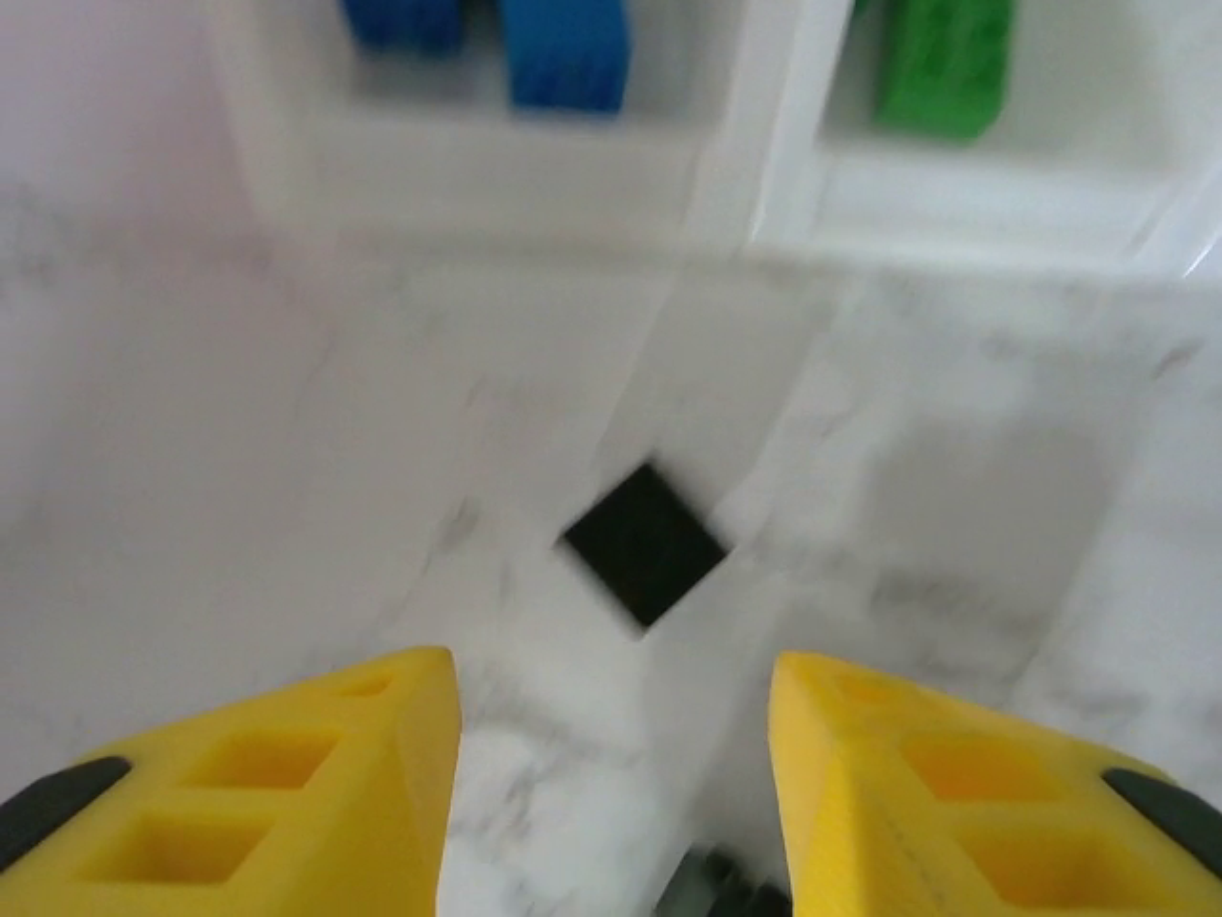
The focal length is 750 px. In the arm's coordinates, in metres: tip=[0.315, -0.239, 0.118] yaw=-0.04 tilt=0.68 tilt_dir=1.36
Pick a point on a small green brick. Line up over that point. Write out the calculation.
Small green brick: at (948, 46)
Going straight down, the gripper lands at: (562, 624)
Gap right in the picture ≈ 0.105 m
Gap up in the picture ≈ 0.163 m
Picture right, in the arm's axes = (cos(yaw), sin(yaw)) = (cos(-0.04), sin(-0.04)) = (0.999, -0.040)
Picture up, in the arm's axes = (-sin(yaw), cos(yaw)) = (0.040, 0.999)
Move = gap right × picture right + gap up × picture up = 0.105 × (0.999, -0.040) + 0.163 × (0.040, 0.999) = (0.111, 0.159) m
Target = tip + move = (0.315, -0.239) + (0.111, 0.159) = (0.426, -0.080) m
Distance to move = √(0.111² + 0.159²) = 0.194 m
Lined up to begin with (within 0.02 m)? 0.194 ≥ 0.02, so no
